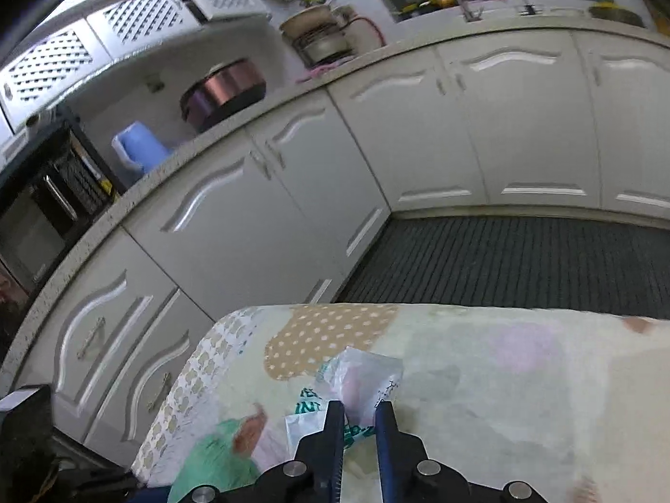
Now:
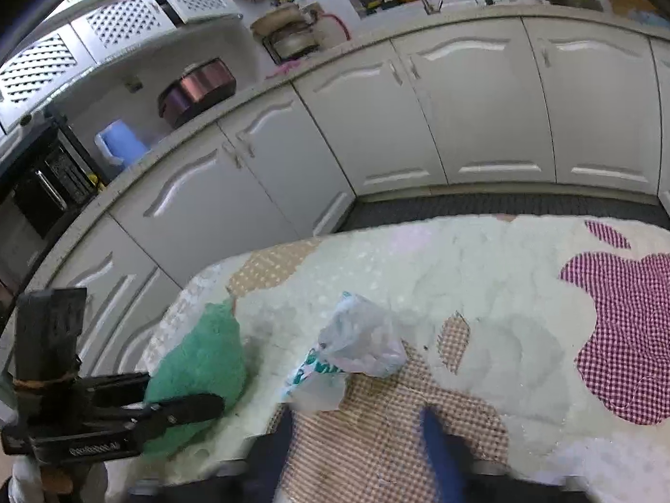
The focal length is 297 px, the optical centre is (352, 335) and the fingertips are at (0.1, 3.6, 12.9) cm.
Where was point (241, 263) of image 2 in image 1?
[279, 324]
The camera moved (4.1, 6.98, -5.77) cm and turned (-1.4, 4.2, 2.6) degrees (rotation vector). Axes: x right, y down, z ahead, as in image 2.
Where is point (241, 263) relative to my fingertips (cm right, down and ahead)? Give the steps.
Match in image 1: (279, 324)
Lens distortion: too large to triangulate
Depth ≈ 32.3 cm
Right of the camera ≈ -13.0 cm
Down from the camera ≈ -8.4 cm
From the fingertips = (right, down, depth) - fingertips = (-13.0, -8.4, 32.3) - (0.1, 3.6, 12.9) = (-13.1, -12.0, 19.4) cm
Would the fingertips close on that exact spot? no
